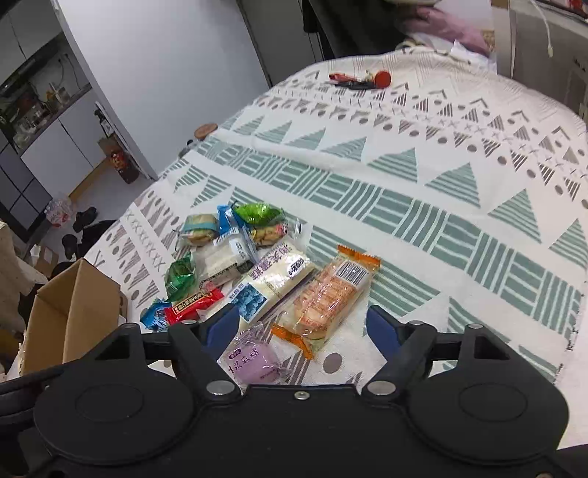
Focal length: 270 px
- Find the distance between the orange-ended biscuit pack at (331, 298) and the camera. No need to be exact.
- Around 0.22 metres.
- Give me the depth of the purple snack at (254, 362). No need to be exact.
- 0.20 metres, roughly.
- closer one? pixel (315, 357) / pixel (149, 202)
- It looks like pixel (315, 357) is nearer.
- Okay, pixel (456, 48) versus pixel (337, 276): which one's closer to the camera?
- Should be pixel (337, 276).
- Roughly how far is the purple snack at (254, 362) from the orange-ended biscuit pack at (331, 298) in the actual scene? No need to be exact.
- Approximately 0.08 metres.
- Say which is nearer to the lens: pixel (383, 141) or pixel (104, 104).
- Pixel (383, 141), it seems.
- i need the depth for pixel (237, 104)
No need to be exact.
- Looks like 1.50 metres.
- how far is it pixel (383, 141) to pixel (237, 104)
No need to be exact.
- About 1.42 metres.
